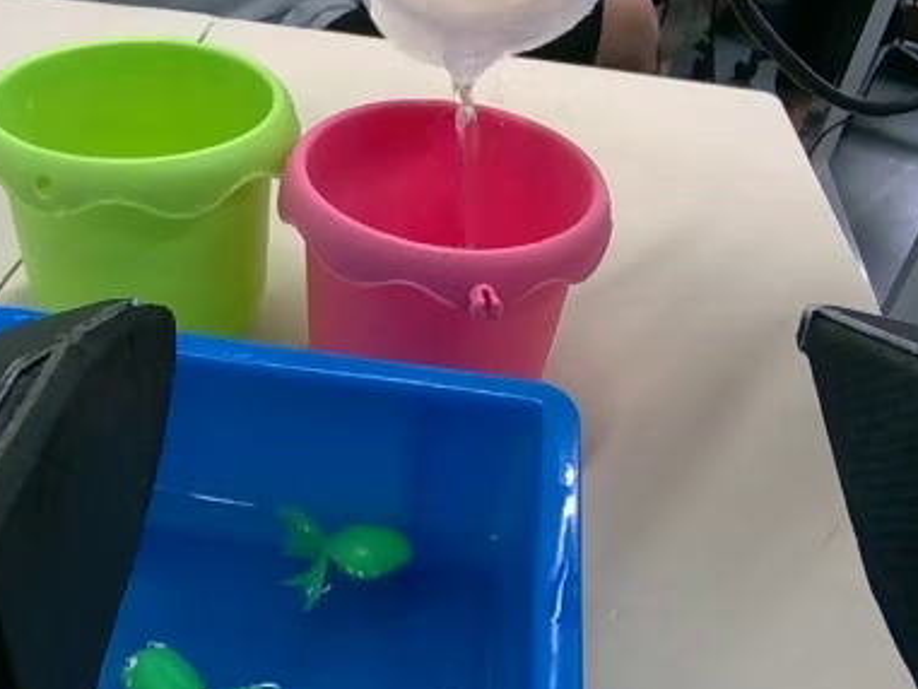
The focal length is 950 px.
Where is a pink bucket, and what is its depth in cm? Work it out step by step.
Pixel: (403, 287)
Opposite edges: (280, 212), (602, 255)
Span in the image = √((602 - 280)² + (255 - 212)²) = 325 px
Actual span ≈ 11.2 cm
Distance from the camera = focal length × actual span / span in the image = 950 × 11.2 / 325 = 32.7 cm
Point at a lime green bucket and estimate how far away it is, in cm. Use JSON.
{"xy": [124, 198], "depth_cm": 31.3}
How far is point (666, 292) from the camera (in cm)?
45.4
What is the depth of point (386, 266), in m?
0.30
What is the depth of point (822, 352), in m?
0.10
